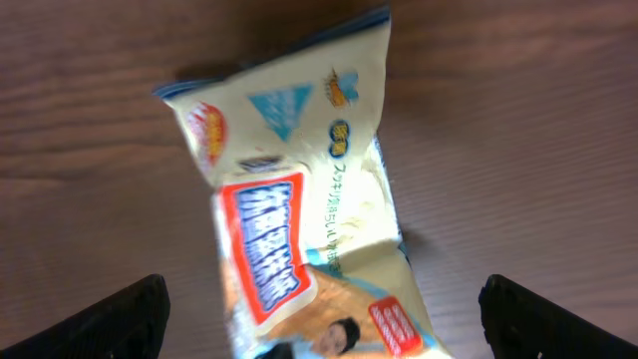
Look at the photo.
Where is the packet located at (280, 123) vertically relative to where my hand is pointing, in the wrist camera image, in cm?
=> 2.6 centimeters up
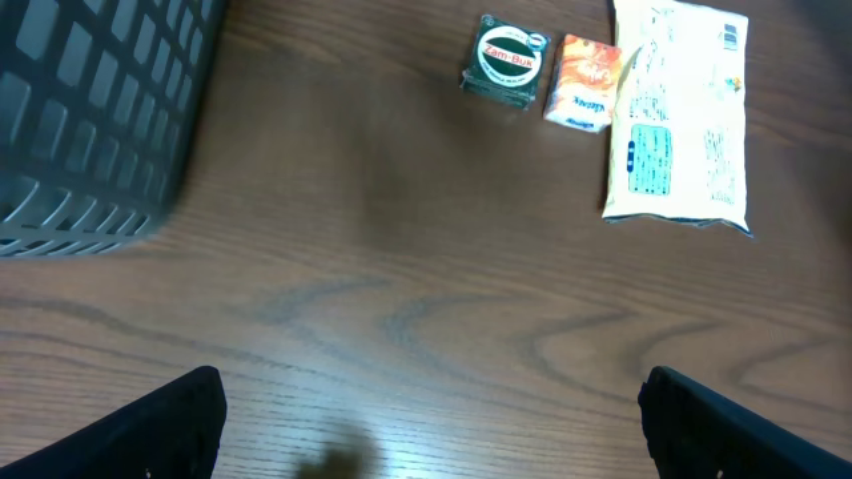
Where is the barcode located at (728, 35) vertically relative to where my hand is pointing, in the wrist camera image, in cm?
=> 6.9 centimeters up
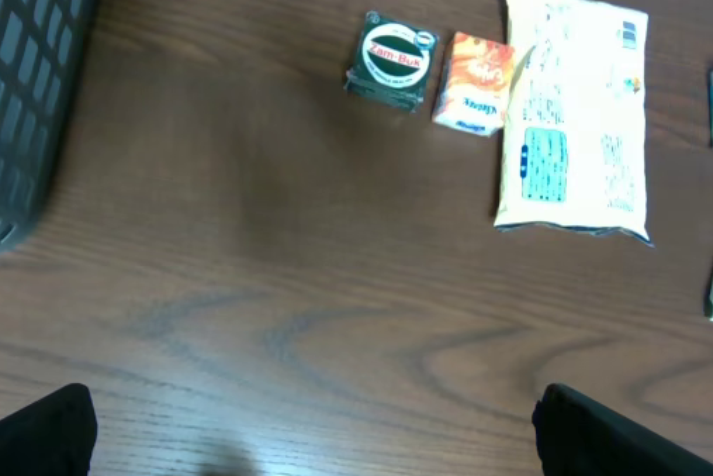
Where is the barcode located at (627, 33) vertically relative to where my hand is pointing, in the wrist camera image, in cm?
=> 6.9 centimeters up
